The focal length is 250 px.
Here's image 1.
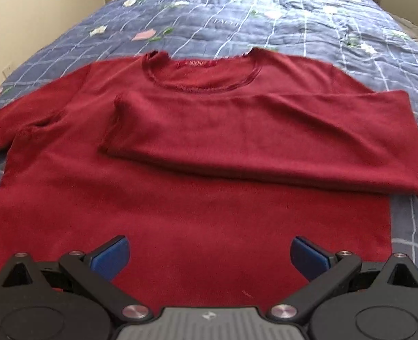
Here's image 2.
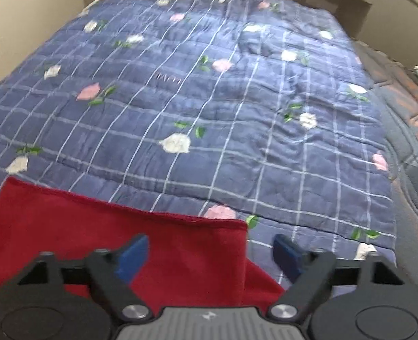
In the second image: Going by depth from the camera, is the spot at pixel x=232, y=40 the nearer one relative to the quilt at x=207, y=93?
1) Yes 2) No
2) No
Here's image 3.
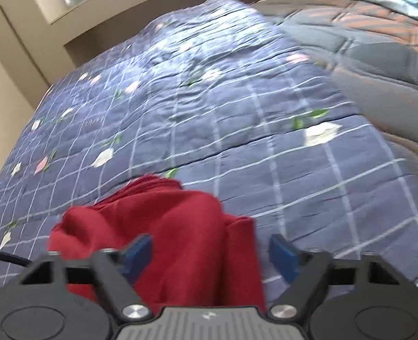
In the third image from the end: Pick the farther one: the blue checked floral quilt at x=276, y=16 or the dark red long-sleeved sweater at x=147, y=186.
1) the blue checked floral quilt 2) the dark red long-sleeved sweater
1) the blue checked floral quilt
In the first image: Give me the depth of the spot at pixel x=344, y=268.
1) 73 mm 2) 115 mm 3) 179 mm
1) 73 mm
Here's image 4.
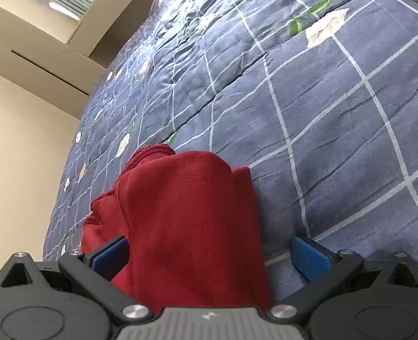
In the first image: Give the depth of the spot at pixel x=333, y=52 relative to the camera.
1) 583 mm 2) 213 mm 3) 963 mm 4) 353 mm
4) 353 mm
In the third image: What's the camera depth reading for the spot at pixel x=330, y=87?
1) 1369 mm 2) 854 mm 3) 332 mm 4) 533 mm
3) 332 mm
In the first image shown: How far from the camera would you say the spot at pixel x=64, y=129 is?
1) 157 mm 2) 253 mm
2) 253 mm
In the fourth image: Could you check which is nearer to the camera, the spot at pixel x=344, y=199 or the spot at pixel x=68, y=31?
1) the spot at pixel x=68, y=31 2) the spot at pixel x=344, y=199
2) the spot at pixel x=344, y=199
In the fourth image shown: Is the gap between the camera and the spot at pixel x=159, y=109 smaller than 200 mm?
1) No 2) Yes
1) No
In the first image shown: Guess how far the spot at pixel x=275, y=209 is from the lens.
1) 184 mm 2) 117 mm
1) 184 mm
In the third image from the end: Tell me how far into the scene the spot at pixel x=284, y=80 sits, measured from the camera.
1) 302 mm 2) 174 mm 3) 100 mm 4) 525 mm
4) 525 mm
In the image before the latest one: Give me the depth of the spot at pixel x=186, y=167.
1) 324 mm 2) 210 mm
1) 324 mm
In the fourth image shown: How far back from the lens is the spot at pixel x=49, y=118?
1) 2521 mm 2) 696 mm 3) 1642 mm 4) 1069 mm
3) 1642 mm
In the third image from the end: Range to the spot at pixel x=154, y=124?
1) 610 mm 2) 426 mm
2) 426 mm
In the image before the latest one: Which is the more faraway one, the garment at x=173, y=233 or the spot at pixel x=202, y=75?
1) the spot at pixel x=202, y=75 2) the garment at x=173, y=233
1) the spot at pixel x=202, y=75
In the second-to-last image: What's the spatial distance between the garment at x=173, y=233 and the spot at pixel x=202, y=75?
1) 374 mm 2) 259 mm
1) 374 mm
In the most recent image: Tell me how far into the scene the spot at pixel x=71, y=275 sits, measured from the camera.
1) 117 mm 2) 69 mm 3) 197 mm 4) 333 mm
2) 69 mm
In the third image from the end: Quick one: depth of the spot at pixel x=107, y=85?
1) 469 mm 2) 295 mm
1) 469 mm
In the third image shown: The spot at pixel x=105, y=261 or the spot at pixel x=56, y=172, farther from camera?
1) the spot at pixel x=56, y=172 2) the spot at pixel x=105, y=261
1) the spot at pixel x=56, y=172
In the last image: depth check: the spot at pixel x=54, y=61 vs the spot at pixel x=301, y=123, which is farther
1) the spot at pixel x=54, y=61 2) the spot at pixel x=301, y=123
1) the spot at pixel x=54, y=61
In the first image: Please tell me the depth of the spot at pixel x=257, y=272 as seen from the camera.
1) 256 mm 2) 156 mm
2) 156 mm
